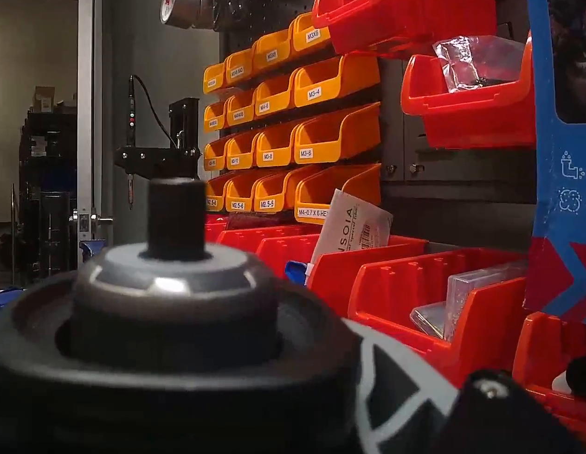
distance from point 460,419 to point 534,142 (millimetres):
272
Euclidean point 20,36–point 345,225 (millimetres):
4493
point 460,419 z distance from camera (millimetres):
77
point 509,29 distance from viewpoint (millimetres):
445
point 345,225 distance from lens (millimetres):
490
